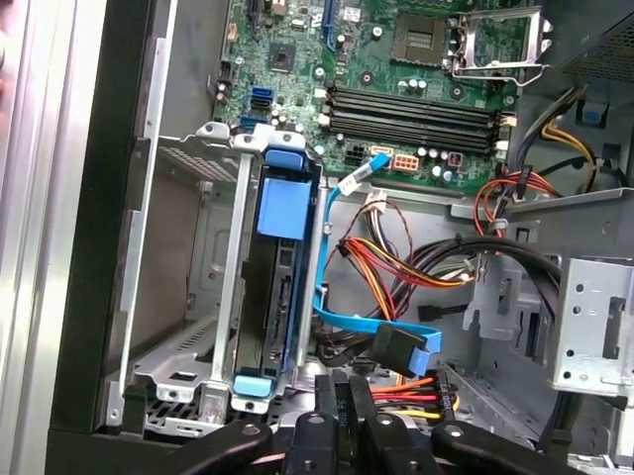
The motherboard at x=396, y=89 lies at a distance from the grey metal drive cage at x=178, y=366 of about 26.1 cm.
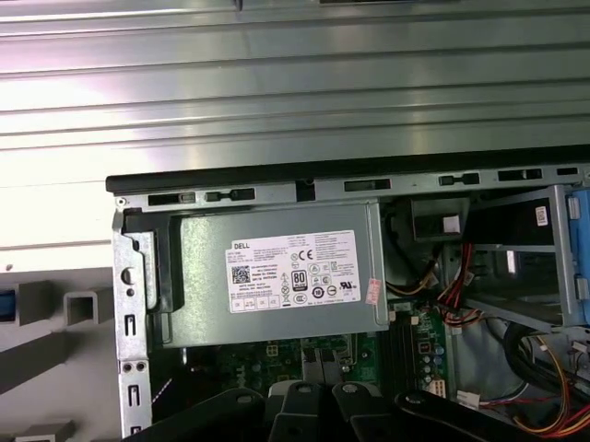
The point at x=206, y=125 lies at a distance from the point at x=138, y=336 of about 24.6 cm.
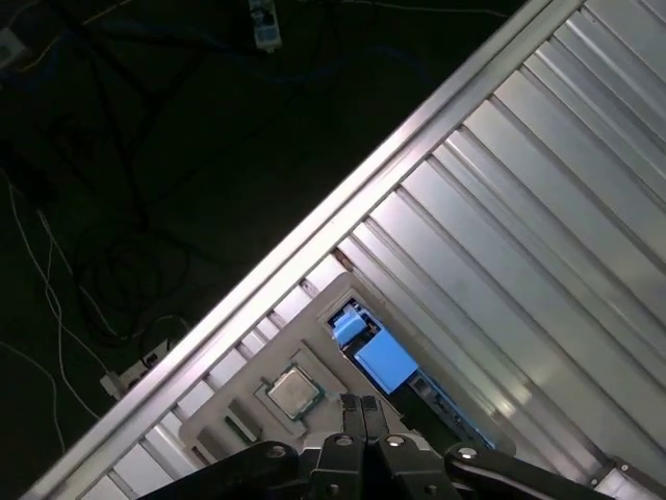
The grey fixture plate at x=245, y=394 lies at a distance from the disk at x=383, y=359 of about 19.0 cm.
